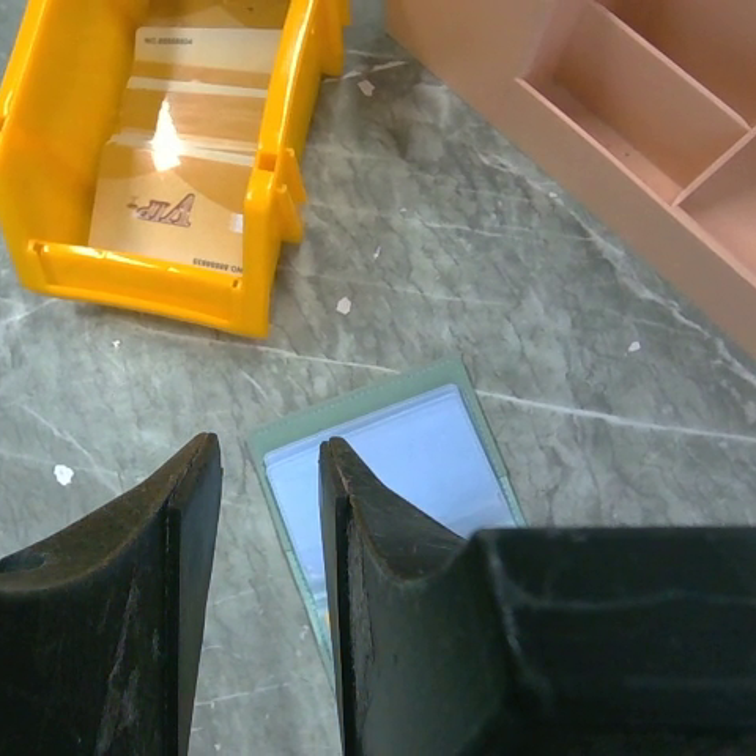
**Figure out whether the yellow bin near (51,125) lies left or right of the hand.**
Left.

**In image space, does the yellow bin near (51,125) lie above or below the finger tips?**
Above.

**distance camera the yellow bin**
10.4 in.

